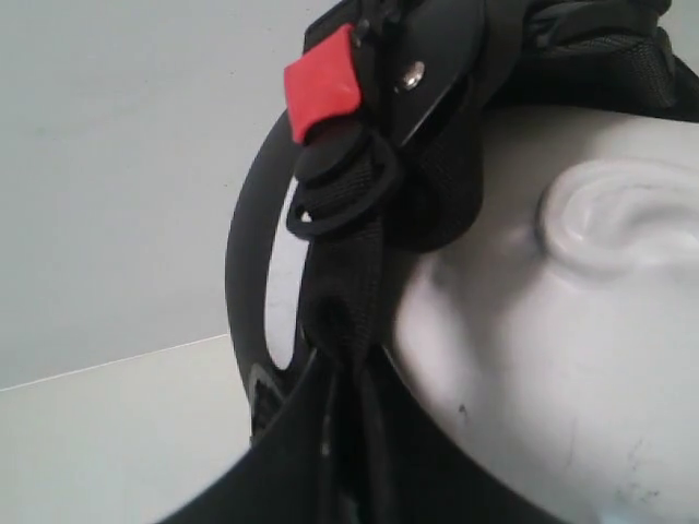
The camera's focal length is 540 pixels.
[request] If you measured straight from the spot at <415, 498> to the spot at <372, 393> with a ruler, what would you get, in centimetres?
[reply] About 3.0 cm.
[request] What is the depth value of the spot at <284, 474>, in centimetres?
[reply] About 7.0 cm.
[request] How far into the scene is the spot at <372, 393>, counting from the camera, in centimetres?
[reply] About 9.3 cm.
[request] Estimate, in the real 3D scene, the distance from the spot at <289, 436> to the spot at <291, 473>. [centimetres]
[reply] About 1.0 cm.
[request] Please tell me the depth of the spot at <415, 498> as seen from the camera. [centimetres]
[reply] About 6.4 cm.
